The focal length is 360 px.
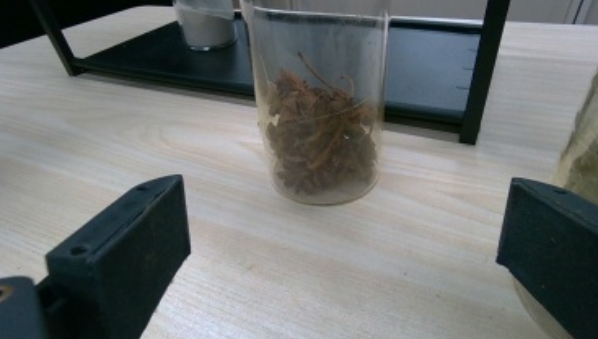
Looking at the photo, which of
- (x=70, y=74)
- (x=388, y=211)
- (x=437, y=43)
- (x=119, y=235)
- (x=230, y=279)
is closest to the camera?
(x=119, y=235)

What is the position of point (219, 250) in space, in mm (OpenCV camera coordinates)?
(-38, 38, 170)

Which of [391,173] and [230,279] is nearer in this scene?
[230,279]

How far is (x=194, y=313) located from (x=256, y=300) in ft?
0.082

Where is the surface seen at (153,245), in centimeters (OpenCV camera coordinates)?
(-3.1, 1.6, 7.7)

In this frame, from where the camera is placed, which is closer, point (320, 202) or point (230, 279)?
point (230, 279)

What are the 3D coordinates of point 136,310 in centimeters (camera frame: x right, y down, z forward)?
(-3.2, 2.8, 7.1)

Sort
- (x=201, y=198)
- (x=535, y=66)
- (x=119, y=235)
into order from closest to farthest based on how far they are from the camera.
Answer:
1. (x=119, y=235)
2. (x=201, y=198)
3. (x=535, y=66)

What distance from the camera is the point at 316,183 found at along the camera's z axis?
0.180 meters

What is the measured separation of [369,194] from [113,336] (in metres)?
0.148

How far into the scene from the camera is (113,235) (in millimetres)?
65

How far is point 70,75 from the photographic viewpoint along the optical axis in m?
0.373

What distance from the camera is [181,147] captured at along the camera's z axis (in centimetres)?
24.5

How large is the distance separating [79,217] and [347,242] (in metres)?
0.146

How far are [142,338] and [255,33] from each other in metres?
0.130

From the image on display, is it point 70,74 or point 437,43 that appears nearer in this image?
point 437,43

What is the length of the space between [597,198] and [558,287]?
0.132 feet

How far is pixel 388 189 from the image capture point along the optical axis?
0.194 meters

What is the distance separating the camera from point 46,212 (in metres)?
0.202

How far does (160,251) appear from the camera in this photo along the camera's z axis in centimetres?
7.9

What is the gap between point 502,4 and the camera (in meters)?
0.170

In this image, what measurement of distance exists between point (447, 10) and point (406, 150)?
148.2cm

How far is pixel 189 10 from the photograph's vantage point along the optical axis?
0.354m
